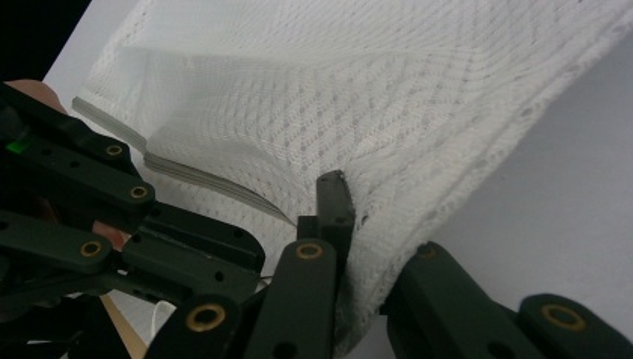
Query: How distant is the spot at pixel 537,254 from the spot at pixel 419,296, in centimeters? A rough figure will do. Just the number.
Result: 7
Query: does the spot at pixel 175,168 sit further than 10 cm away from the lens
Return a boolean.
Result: True
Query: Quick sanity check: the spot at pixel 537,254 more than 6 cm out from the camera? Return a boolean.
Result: True
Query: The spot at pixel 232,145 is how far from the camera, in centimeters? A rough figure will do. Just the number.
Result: 17
